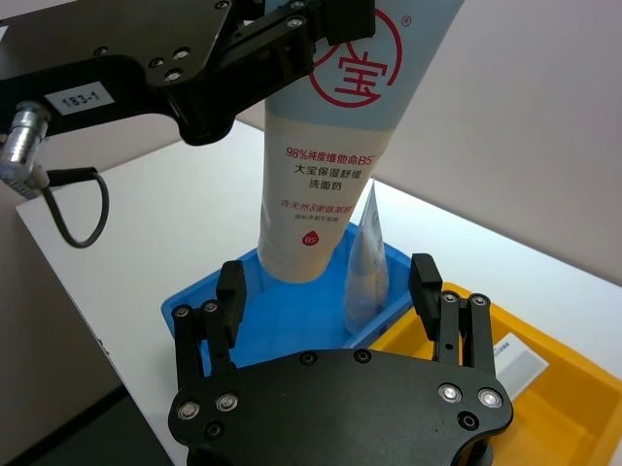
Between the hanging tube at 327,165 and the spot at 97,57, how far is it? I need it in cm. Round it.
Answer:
9cm
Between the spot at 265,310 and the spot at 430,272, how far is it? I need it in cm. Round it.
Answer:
33cm
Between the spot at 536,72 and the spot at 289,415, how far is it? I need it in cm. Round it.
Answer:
47cm
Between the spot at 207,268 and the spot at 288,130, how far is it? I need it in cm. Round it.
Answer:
43cm
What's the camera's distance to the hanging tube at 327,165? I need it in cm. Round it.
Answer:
17cm
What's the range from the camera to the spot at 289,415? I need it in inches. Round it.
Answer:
4in
